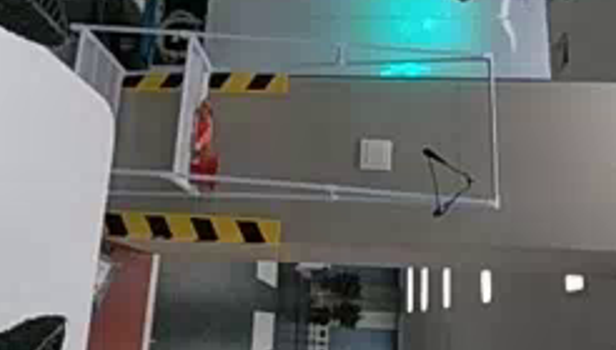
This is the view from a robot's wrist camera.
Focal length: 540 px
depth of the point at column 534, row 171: 2.1 meters
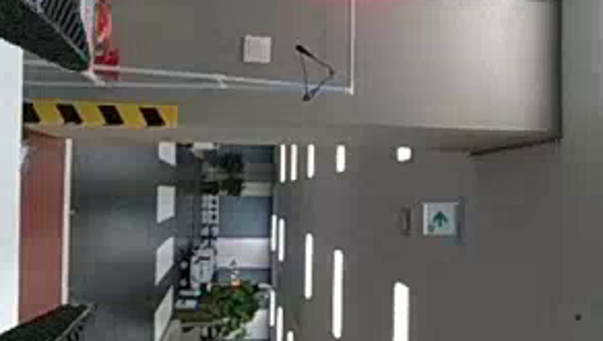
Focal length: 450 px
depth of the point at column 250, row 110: 2.1 meters
